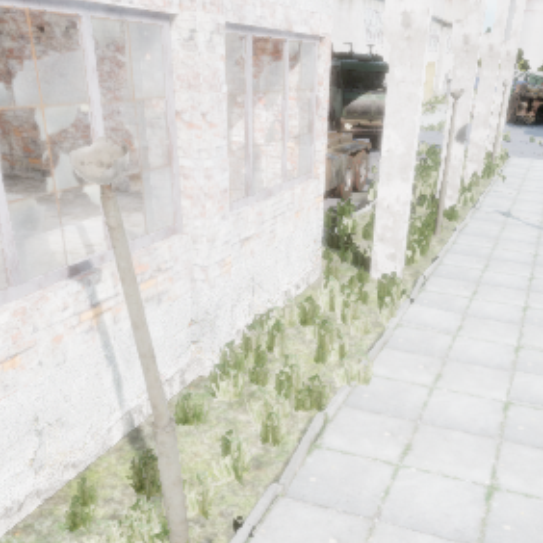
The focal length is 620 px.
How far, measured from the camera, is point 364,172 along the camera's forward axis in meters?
21.3

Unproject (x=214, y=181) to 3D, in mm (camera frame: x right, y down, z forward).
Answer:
(-614, -952, 7778)

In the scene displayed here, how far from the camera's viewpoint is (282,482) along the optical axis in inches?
229

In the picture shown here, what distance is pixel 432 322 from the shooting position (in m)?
10.2

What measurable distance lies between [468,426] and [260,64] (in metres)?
7.40

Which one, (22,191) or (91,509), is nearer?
(91,509)

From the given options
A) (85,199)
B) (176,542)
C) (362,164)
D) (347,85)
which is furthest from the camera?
(347,85)

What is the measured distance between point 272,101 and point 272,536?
8.32m

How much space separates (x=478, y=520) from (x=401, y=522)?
77 cm

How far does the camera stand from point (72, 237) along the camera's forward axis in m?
10.1

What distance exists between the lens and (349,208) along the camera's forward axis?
17.6 meters

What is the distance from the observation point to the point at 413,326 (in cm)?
1015

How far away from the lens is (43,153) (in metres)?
14.1

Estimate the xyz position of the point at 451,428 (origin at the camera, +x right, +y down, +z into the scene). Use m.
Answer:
(2.19, 1.90, 7.06)

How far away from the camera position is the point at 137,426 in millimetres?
7092

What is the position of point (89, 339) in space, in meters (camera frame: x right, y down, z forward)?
(-1.74, 0.72, 6.24)

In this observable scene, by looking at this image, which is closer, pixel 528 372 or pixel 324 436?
pixel 324 436

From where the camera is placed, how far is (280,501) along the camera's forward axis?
575 centimetres

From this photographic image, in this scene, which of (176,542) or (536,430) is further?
(536,430)

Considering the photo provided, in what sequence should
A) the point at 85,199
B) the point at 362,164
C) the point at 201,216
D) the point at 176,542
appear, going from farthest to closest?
1. the point at 362,164
2. the point at 85,199
3. the point at 201,216
4. the point at 176,542

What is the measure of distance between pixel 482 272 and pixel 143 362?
1035cm

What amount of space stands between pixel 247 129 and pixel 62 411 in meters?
4.84

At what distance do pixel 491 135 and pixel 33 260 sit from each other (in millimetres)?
25527
